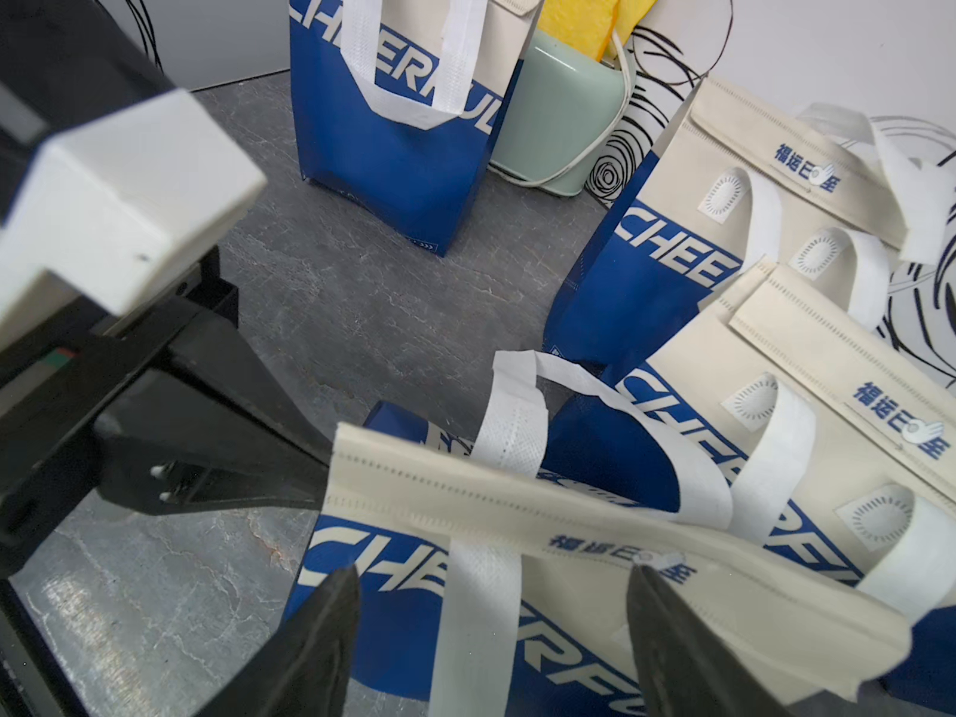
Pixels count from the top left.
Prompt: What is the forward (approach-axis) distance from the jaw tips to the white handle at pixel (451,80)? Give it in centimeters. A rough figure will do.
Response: Something like 28 centimeters.

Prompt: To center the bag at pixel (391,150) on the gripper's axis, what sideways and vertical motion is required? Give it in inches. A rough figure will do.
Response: The alignment correction needed for the bag at pixel (391,150) in gripper coordinates is 4 inches left and 3 inches up.

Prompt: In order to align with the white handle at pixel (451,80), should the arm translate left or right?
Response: Pretty sure it's left.

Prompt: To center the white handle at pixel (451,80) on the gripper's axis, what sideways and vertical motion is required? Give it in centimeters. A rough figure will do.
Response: The gripper should go 3 centimeters left and 13 centimeters up.

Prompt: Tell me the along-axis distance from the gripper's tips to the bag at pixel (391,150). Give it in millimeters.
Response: Something like 361 millimeters.

